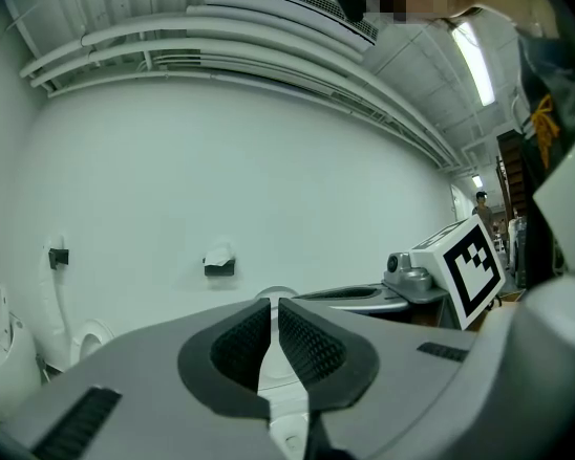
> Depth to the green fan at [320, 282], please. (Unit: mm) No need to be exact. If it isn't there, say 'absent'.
absent
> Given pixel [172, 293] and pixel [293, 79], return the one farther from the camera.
Pixel [293, 79].
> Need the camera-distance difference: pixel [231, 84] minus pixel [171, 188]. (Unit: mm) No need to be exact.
209 millimetres.
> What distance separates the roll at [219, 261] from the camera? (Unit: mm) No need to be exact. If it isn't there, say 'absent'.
771 millimetres.
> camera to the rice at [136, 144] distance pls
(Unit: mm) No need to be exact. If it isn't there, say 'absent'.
absent
